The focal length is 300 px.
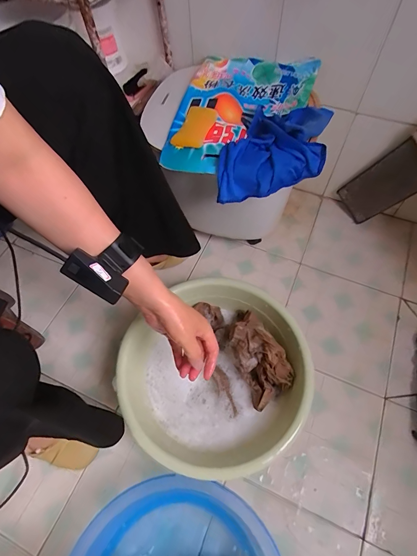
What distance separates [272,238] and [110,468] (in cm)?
62.3

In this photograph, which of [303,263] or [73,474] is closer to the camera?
[73,474]

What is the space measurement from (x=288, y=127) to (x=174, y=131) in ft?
0.682

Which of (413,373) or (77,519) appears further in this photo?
(413,373)

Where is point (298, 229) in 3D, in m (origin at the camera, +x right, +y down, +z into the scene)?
(0.251, -0.136, 0.847)

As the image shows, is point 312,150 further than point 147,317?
Yes

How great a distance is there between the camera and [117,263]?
0.367 metres

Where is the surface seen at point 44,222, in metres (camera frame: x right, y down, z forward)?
(-0.177, -0.060, 0.329)

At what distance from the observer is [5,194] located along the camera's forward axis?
31.1cm

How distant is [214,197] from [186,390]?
447mm

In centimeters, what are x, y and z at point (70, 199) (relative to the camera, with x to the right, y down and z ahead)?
(-15.2, -8.6, 33.4)

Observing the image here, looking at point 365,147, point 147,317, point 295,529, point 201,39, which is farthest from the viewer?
point 365,147

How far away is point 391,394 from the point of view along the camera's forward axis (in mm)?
644

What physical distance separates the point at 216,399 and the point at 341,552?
0.321m

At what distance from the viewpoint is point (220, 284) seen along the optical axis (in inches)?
24.79

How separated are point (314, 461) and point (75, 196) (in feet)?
2.027

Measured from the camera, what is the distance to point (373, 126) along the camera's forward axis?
67.8 centimetres

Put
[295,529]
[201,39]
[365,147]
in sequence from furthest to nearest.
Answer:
[365,147], [201,39], [295,529]

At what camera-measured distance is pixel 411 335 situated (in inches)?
27.51

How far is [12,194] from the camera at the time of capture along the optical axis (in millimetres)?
310

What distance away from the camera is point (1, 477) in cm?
58.2

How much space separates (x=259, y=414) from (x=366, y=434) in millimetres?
230

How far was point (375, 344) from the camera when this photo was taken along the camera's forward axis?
0.692 m
